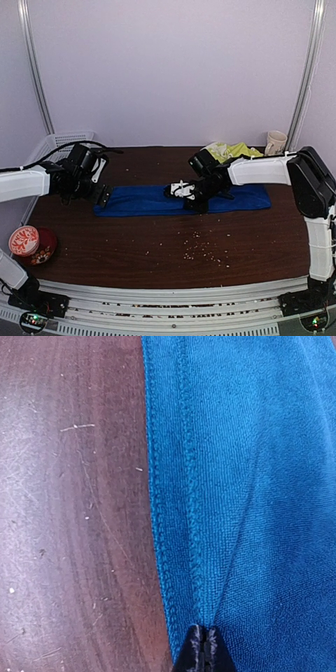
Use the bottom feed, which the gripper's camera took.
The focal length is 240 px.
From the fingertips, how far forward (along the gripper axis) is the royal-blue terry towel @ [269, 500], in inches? Around 2.1 in forward.
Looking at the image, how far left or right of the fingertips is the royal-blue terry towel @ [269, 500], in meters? 0.034 m right or so.
